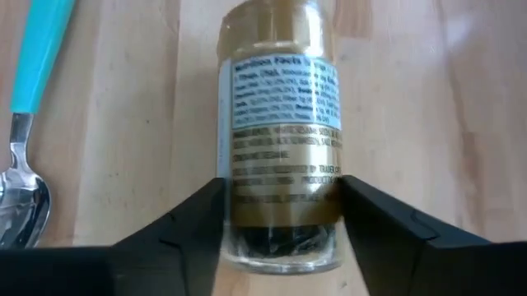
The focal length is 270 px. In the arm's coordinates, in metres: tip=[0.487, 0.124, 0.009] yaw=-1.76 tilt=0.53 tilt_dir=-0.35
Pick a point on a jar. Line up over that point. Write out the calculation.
Jar: at (278, 123)
Going straight down, the gripper lands at: (288, 192)
Offset right in the image ≈ -0.006 m
Offset up in the image ≈ 0.023 m
Image right, in the arm's axes = (cos(yaw), sin(yaw)) = (cos(-1.76), sin(-1.76)) = (-0.188, -0.982)
Image up, in the arm's axes = (-sin(yaw), cos(yaw)) = (0.982, -0.188)
Move = offset right × image right + offset up × image up = -0.006 × (-0.188, -0.982) + 0.023 × (0.982, -0.188) = (0.024, 0.002) m
Target = tip + move = (0.487, 0.124) + (0.024, 0.002) = (0.511, 0.126) m
Distance to move = √(0.024² + 0.002²) = 0.024 m
Already lined up (within 0.02 m)? 0.024 ≥ 0.02, so no
